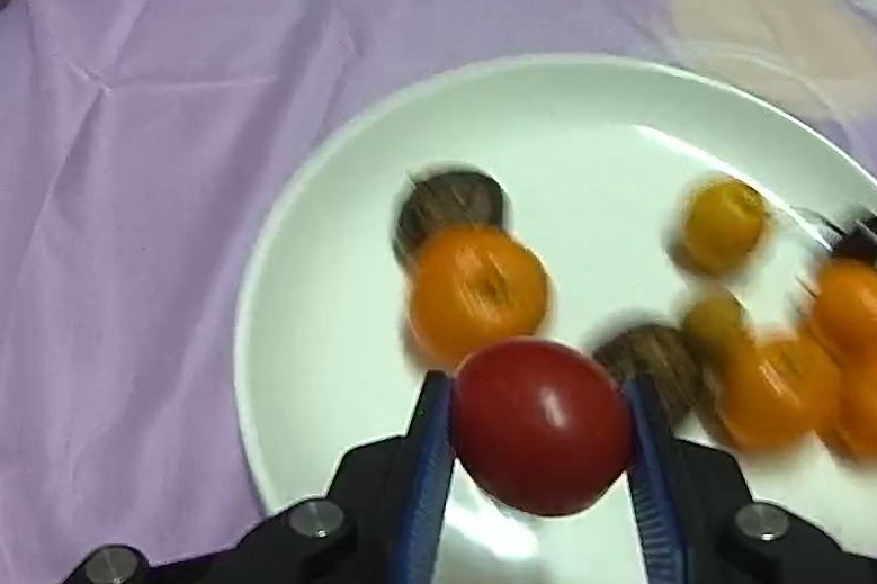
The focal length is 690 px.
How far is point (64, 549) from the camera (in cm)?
15.8
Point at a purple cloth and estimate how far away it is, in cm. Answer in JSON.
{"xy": [30, 232], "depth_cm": 23.1}
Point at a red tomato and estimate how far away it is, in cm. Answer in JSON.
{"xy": [543, 442], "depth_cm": 10.1}
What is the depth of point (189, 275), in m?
0.23
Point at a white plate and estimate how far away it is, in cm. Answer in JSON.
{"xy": [357, 221], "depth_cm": 23.9}
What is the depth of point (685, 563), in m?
0.07
